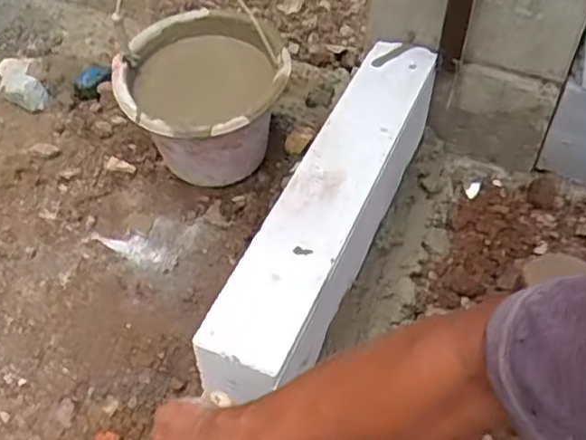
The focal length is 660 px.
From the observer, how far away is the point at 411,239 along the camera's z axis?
3.484ft

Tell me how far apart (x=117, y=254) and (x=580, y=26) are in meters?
0.770

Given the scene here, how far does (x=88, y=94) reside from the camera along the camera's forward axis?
1402mm

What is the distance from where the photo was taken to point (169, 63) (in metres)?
1.219

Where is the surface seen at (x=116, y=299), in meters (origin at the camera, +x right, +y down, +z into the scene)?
(-0.268, 0.120, 0.992)

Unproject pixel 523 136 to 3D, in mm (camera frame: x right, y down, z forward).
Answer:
(383, -140, 1122)

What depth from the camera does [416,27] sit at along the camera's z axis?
1069 millimetres

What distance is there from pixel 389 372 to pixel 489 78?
753 millimetres

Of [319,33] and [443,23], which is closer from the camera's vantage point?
[443,23]

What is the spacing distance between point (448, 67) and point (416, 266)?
321mm

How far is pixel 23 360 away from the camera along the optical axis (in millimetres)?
913

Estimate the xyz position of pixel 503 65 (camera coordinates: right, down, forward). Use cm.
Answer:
(32.6, -23.9, 104.2)

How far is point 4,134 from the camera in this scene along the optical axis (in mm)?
1299

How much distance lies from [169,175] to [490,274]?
584mm

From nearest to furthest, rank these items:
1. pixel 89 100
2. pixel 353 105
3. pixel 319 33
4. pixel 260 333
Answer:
pixel 260 333 → pixel 353 105 → pixel 89 100 → pixel 319 33

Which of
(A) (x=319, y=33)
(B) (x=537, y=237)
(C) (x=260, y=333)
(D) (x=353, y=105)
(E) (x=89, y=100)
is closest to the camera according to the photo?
(C) (x=260, y=333)

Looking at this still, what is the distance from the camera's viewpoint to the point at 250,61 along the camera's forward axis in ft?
3.811

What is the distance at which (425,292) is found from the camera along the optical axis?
3.377 ft

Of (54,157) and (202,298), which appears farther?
(54,157)

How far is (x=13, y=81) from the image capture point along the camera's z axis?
1398mm

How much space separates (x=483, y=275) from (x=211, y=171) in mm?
485

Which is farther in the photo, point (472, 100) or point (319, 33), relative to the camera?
point (319, 33)

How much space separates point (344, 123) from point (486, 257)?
1.114ft
